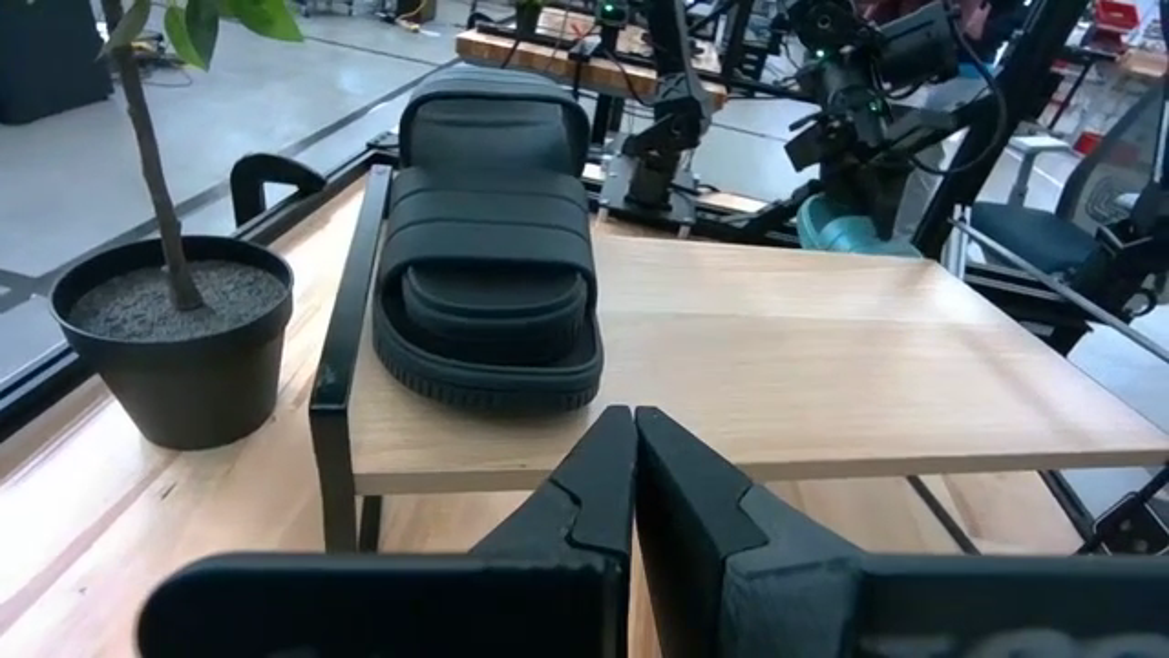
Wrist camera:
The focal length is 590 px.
Query: In the real world, how wide is the black slide at <484, 291> in meters?
Result: 0.084m
